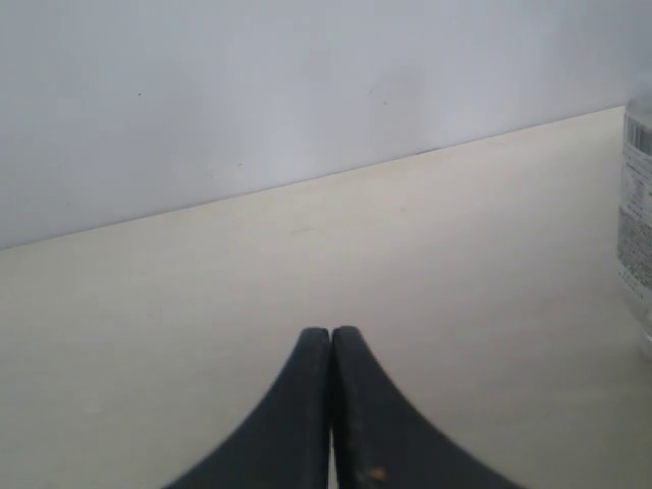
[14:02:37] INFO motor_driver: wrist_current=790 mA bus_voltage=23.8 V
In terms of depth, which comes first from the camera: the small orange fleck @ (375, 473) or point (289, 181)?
the small orange fleck @ (375, 473)

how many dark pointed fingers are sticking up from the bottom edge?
two

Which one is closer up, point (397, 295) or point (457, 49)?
point (397, 295)

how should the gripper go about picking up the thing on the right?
move right until all of it is in view, then close gently around its sides.

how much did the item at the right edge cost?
i can't tell its price from a photo.

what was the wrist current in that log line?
790 mA

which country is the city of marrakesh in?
morocco

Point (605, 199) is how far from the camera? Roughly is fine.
0.50m

